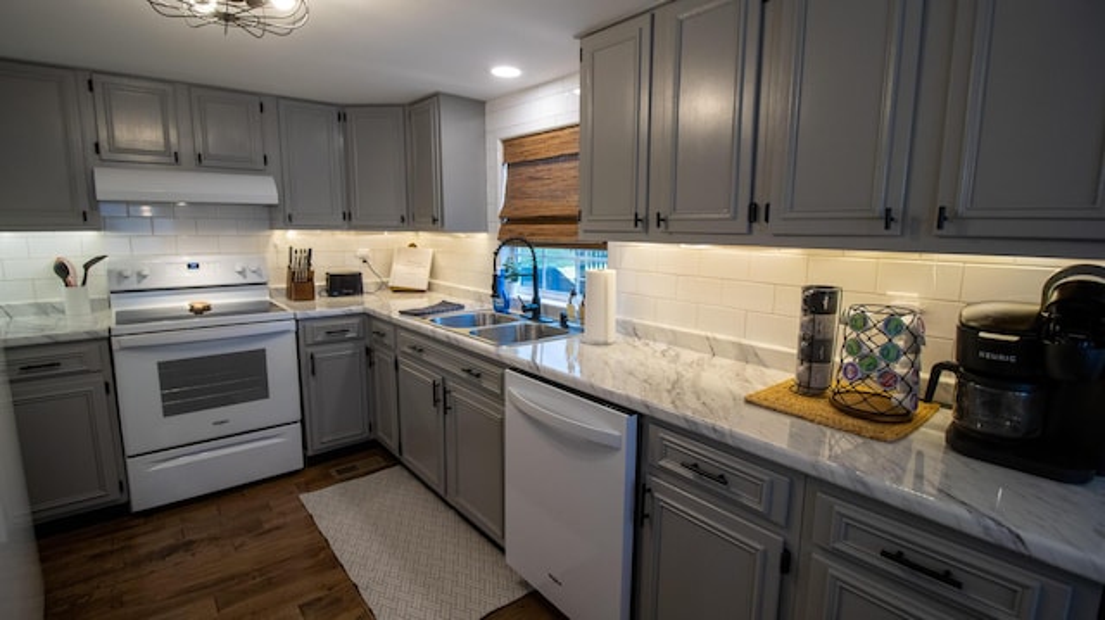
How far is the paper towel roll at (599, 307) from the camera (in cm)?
218.9
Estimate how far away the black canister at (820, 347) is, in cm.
156.5
